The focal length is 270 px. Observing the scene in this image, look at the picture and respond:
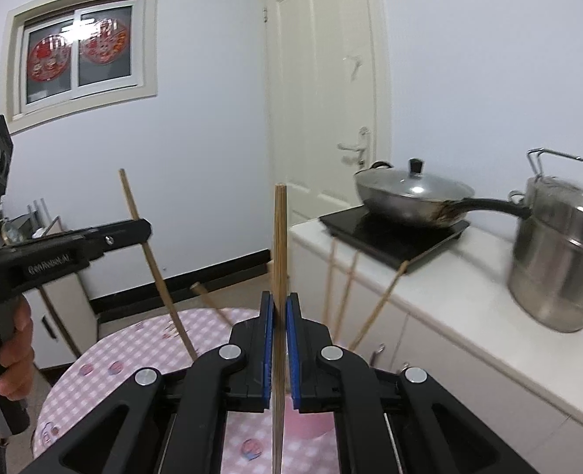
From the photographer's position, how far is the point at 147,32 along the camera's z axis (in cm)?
107.4

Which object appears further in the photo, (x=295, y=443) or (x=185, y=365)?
(x=185, y=365)

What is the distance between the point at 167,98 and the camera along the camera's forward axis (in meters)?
1.309

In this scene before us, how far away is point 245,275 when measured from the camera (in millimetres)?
1933

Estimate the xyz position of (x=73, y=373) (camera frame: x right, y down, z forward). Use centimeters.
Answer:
(-38.9, 25.1, 32.4)

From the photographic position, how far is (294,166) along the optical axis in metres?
1.527

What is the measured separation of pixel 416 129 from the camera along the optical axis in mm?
817

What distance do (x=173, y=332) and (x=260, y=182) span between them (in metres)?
1.460

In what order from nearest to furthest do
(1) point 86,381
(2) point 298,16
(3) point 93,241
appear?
(3) point 93,241 → (1) point 86,381 → (2) point 298,16

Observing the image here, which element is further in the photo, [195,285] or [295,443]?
[195,285]

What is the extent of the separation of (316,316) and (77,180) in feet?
4.824

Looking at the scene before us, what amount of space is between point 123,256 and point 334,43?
5.523 feet

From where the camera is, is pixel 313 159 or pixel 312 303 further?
pixel 313 159

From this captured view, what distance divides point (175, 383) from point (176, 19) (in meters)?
1.829

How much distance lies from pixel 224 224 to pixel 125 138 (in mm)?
864

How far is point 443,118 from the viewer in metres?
0.718

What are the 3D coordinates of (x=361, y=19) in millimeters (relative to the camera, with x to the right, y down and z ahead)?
(298, -876, 808)

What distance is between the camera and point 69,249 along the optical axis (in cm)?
10.9

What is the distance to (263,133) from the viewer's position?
1698 millimetres

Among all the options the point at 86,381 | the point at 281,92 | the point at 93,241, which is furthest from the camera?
the point at 281,92

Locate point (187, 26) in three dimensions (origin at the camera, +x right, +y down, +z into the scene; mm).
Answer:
(-605, -1272, 1181)

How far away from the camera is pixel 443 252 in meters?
0.588

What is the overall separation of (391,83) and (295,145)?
0.712m
